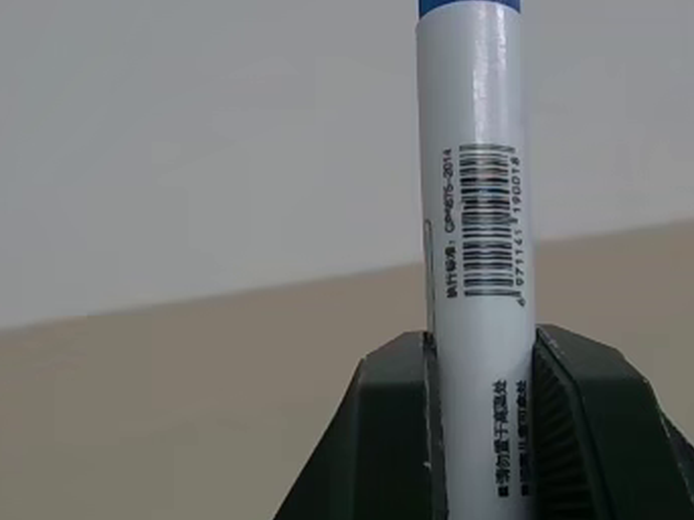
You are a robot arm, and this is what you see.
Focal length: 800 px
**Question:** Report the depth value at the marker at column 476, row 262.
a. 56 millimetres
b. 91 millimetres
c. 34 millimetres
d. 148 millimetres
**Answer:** b

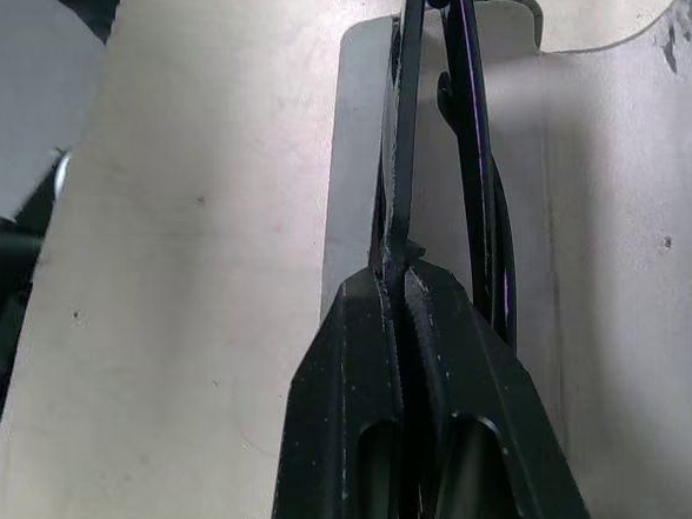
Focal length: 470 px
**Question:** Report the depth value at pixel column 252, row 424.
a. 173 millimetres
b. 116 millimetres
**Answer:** b

